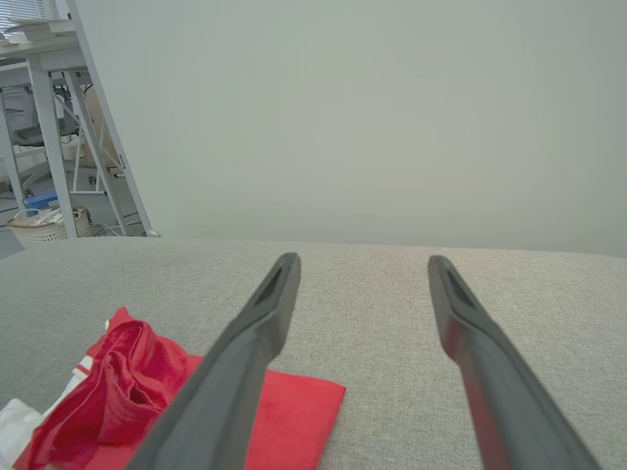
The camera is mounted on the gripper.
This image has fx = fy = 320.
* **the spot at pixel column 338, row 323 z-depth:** 32.7 cm
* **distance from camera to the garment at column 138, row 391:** 22.4 cm
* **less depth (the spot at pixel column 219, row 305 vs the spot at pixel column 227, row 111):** the spot at pixel column 219, row 305
